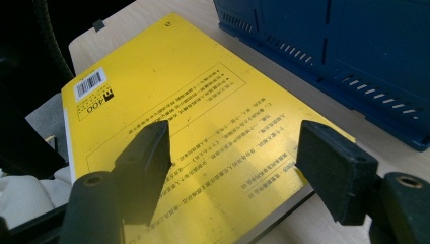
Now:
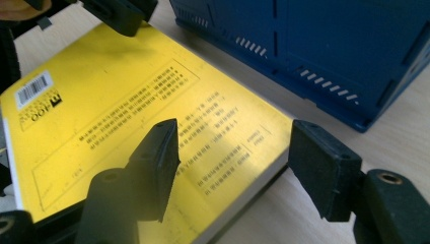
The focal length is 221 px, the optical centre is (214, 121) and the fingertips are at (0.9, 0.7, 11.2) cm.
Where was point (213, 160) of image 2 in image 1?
[257, 164]
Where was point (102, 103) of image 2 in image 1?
[150, 100]
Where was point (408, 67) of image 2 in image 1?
out of view
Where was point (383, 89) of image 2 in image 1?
out of view
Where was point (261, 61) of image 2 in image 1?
[306, 68]
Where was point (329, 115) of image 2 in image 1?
[379, 129]
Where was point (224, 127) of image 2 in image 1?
[270, 133]
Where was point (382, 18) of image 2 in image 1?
out of view
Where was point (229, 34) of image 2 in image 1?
[274, 39]
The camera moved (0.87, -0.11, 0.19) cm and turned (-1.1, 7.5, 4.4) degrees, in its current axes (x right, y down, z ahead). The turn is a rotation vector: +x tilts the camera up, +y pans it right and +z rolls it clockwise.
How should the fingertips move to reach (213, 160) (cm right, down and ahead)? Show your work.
Same point in image 1: (257, 164)
Lens distortion: small
Corrected for the turn = (257, 164) rotated by (1.1, -7.5, -4.4) degrees = (230, 157)
Shift in x = 230 − 213 = 17 px
Pixels from centre = 230 − 214 = 16 px
Depth = (focal length × move right − pixels from centre × move ahead) / shift = (221 × 0.87 − 16 × 0.19) / 17 = (192.27 − 3.04) / 17 = 189.23 / 17 = 11.1 cm
Right of the camera = (x − centre x) × depth / focal length = (213 − 214) × 11.1 / 221 = -0.1 cm
Down from the camera = (y − centre y) × depth / focal length = (160 − 121) × 11.1 / 221 = 2.0 cm
From the fingertips = (right, down, depth) − fingertips = (-0.1, 2.0, 11.1) − (0.9, 0.7, 11.2) = (-1.0, 1.3, -0.1) cm
Between the fingers? maybe
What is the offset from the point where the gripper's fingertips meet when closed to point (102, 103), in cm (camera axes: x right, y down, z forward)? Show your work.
Same point in image 1: (150, 100)
Lens distortion: small
Corrected for the turn = (150, 100) rotated by (1.1, -7.5, -4.4) degrees = (115, 101)
Shift in x = 115 − 102 = 13 px
Pixels from centre = 115 − 214 = -99 px
Depth = (focal length × move right − pixels from centre × move ahead) / shift = (221 × 0.87 − (-99) × 0.19) / 13 = (192.27 − (-18.81)) / 13 = 211.08 / 13 = 16.2 cm
Right of the camera = (x − centre x) × depth / focal length = (102 − 214) × 16.2 / 221 = -8.2 cm
Down from the camera = (y − centre y) × depth / focal length = (103 − 121) × 16.2 / 221 = -1.3 cm
From the fingertips = (right, down, depth) − fingertips = (-8.2, -1.3, 16.2) − (0.9, 0.7, 11.2) = (-9.1, -2.0, 5.0) cm
Between the fingers? no
